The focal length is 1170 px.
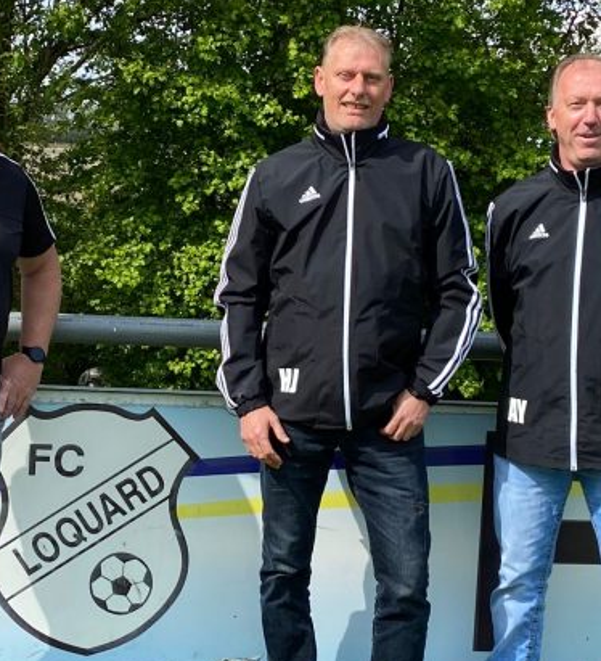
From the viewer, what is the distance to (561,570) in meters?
4.21

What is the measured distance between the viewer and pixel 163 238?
44.7 ft

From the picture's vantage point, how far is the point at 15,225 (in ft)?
11.2

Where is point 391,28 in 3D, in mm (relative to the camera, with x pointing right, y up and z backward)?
(1078, 3606, -14140)

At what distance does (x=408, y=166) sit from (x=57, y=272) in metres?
1.18

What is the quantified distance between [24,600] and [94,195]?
34.1 ft

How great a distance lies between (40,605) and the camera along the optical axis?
13.1 feet

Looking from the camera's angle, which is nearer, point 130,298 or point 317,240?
point 317,240

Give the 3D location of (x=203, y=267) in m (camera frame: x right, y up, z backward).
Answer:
(-1.11, 0.71, -13.32)

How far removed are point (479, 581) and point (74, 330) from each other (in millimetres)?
1679

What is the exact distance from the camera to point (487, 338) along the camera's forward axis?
13.3 ft

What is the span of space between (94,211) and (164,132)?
1261 millimetres

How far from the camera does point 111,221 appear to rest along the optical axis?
13606mm

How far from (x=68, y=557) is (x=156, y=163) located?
10310 mm

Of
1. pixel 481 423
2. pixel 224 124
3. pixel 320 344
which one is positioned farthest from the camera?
pixel 224 124

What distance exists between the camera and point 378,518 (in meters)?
3.62

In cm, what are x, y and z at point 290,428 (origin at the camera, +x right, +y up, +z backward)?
(-3, -30, -355)

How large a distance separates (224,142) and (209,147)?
7.2 inches

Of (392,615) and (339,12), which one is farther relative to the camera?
(339,12)

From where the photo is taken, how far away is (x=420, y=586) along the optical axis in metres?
3.60

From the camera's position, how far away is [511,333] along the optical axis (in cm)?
378

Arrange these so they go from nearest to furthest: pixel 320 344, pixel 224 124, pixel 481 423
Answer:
pixel 320 344
pixel 481 423
pixel 224 124
